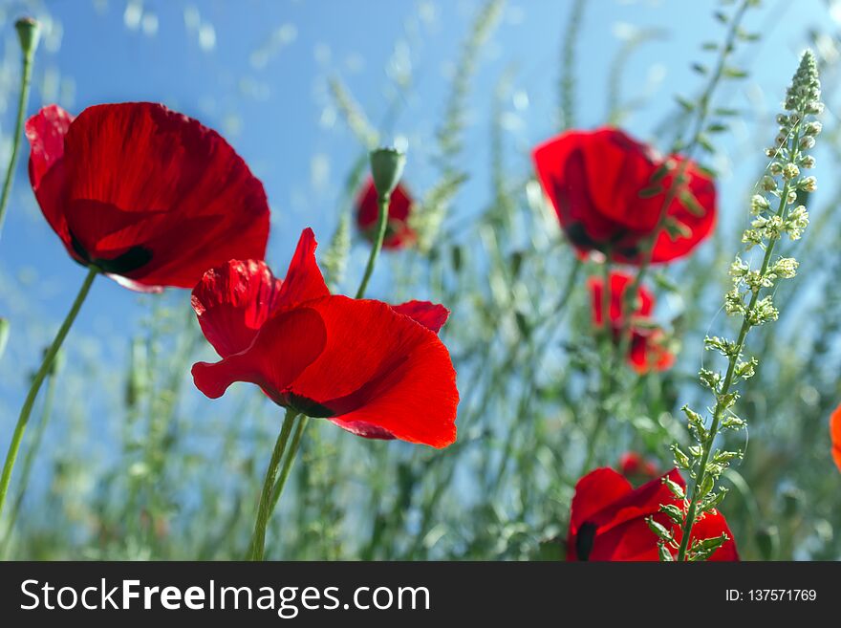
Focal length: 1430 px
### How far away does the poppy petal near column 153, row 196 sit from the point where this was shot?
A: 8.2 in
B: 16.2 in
B

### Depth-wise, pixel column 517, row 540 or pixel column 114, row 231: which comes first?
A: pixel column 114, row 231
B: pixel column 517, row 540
A

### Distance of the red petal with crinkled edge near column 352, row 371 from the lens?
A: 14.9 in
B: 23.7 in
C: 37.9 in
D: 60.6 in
A

